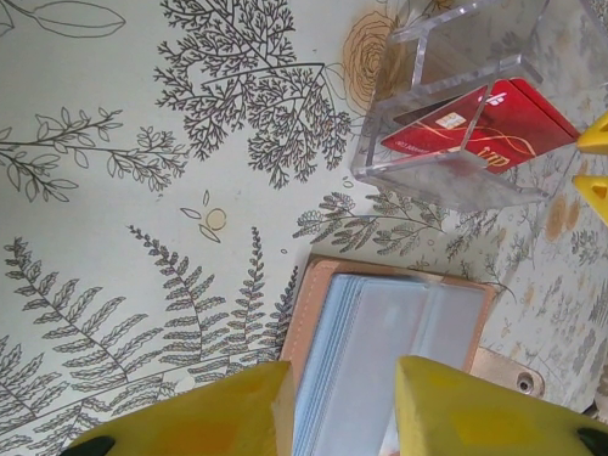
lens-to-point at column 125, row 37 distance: 0.12 metres
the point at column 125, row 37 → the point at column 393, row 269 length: 0.15 metres
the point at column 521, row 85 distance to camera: 0.16 metres
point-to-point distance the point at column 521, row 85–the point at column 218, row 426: 0.15 metres
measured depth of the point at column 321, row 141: 0.18 metres
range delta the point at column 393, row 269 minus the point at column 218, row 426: 0.15 metres
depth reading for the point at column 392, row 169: 0.19 metres
